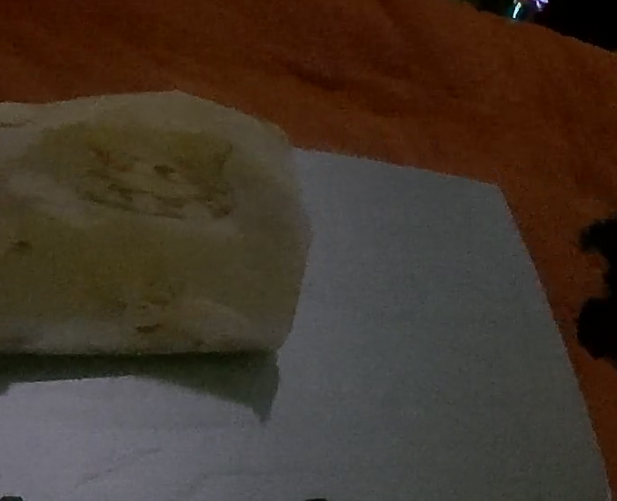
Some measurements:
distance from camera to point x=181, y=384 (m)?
about 0.29 m

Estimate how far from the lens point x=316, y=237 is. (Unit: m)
about 0.37 m

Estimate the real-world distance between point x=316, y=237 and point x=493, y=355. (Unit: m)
about 0.12 m

